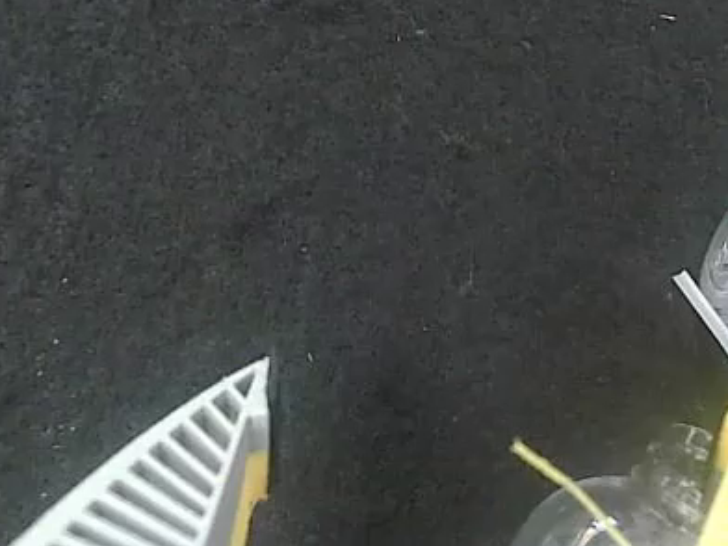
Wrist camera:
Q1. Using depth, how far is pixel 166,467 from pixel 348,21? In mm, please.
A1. 137 millimetres

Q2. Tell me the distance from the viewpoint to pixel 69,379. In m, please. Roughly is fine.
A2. 0.17 metres

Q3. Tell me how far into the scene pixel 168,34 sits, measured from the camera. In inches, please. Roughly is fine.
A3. 8 inches

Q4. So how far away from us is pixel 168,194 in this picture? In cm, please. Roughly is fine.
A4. 19 centimetres

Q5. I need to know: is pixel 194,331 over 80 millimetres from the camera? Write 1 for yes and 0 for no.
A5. 1

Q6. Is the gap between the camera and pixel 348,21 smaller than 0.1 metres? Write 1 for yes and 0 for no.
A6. 0

